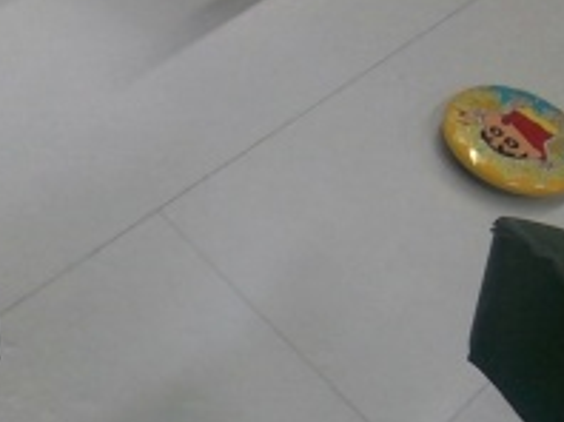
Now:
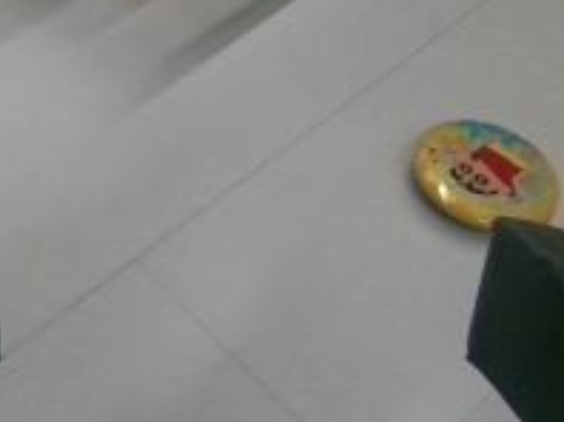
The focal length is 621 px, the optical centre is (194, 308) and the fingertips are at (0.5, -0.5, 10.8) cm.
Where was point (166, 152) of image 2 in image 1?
[190, 107]
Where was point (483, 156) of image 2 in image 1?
[514, 120]
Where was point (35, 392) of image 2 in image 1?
[52, 337]
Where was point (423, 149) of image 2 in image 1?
[452, 112]
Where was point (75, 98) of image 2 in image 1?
[97, 50]
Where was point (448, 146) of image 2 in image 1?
[479, 110]
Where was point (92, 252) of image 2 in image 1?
[113, 201]
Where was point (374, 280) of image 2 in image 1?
[401, 240]
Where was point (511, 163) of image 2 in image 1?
[542, 129]
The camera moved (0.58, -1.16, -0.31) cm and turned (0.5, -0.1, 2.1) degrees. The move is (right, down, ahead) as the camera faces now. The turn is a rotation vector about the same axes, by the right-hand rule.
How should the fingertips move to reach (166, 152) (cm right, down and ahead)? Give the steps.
Match in image 1: (190, 107)
Lens distortion: small
Corrected for the turn = (190, 107) rotated by (-0.5, 0.1, -2.1) degrees = (184, 113)
Shift in y = 113 − 152 = -39 px
Pixels from centre = 113 − 308 = -195 px
Depth = (focal length × move down − pixels from centre × move ahead) / shift = (621 × (-1.16) − (-195) × (-0.31)) / (-39) = (-720.36 − 60.45) / (-39) = -780.81 / (-39) = 20.0 cm
Right of the camera = (x − centre x) × depth / focal length = (166 − 194) × 20.0 / 621 = -0.9 cm
Down from the camera = (y − centre y) × depth / focal length = (152 − 308) × 20.0 / 621 = -5.0 cm
From the fingertips = (right, down, depth) − fingertips = (-0.9, -5.0, 20.0) − (0.5, -0.5, 10.8) = (-1.4, -4.5, 9.2) cm
If I closed now, would that point be between the fingertips? no
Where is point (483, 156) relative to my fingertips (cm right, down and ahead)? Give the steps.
Match in image 1: (514, 120)
Lens distortion: small
Corrected for the turn = (514, 120) rotated by (-0.5, 0.1, -2.1) degrees = (508, 114)
Shift in y = 114 − 156 = -42 px
Pixels from centre = 114 − 308 = -194 px
Depth = (focal length × move down − pixels from centre × move ahead) / shift = (621 × (-1.16) − (-194) × (-0.31)) / (-42) = (-720.36 − 60.14) / (-42) = -780.5 / (-42) = 18.6 cm
Right of the camera = (x − centre x) × depth / focal length = (483 − 194) × 18.6 / 621 = 8.7 cm
Down from the camera = (y − centre y) × depth / focal length = (156 − 308) × 18.6 / 621 = -4.6 cm
From the fingertips = (right, down, depth) − fingertips = (8.7, -4.6, 18.6) − (0.5, -0.5, 10.8) = (8.2, -4.1, 7.8) cm
If I closed now, would that point be between the fingertips? no
